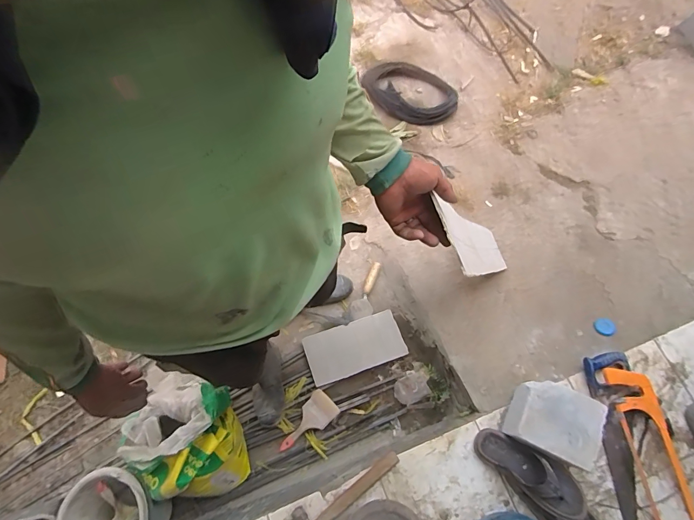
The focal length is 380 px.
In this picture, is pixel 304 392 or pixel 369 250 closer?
pixel 304 392

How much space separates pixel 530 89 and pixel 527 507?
64.09 inches

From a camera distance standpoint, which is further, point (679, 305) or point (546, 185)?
point (546, 185)

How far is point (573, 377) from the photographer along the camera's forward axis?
3.550 ft

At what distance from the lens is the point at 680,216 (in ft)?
4.42

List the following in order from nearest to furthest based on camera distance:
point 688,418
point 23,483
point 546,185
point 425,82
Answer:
point 688,418 < point 23,483 < point 546,185 < point 425,82

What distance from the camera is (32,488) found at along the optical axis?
1160 millimetres

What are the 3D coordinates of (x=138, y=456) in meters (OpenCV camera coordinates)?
(-0.509, 0.480, 0.921)

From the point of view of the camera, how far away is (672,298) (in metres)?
1.19

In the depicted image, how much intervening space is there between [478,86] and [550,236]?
793 mm

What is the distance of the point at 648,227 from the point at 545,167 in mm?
413

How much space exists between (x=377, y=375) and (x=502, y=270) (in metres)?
0.55

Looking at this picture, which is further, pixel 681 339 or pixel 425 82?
pixel 425 82

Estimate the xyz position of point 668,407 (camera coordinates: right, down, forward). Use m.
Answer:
(0.894, 0.411, 1.056)

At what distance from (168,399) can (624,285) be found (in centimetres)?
140.3

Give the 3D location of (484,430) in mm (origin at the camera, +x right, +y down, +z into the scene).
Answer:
(372, 463, 1026)

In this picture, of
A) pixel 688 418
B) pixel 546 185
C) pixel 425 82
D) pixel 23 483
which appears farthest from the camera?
pixel 425 82

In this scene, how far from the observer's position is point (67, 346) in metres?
0.47

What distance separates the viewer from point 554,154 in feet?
5.13

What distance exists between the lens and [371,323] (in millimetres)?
1298

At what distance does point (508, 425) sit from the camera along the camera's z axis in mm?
1014

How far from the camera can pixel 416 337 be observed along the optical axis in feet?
4.22

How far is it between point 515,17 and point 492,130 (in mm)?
673
